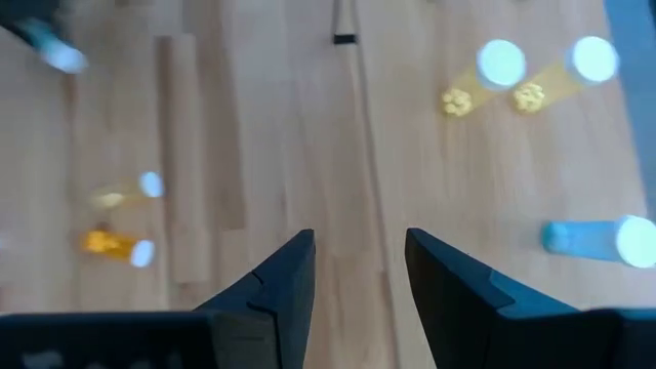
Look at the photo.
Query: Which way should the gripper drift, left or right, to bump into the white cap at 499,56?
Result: right
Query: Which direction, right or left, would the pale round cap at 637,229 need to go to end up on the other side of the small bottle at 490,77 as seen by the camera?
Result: left
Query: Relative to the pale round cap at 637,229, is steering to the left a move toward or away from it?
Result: away from
